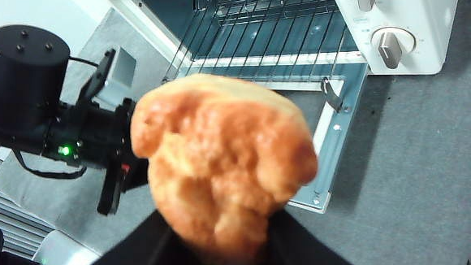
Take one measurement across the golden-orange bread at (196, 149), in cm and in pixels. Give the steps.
Actual size ≈ 4.4 cm
Endpoints: (135, 110), (283, 205)
Size in pixels = √((283 - 135)² + (205 - 110)²) = 176 px
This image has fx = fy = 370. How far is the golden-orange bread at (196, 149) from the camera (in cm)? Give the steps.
Distance from the camera = focal length × actual size / size in pixels = 370 × 4.4 / 176 = 9.3 cm
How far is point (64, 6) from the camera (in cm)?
155.1
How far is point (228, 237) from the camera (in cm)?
8.4
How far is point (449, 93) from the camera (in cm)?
35.6
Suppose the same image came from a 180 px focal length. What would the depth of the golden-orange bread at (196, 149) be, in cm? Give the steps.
Distance from the camera = focal length × actual size / size in pixels = 180 × 4.4 / 176 = 4.5 cm
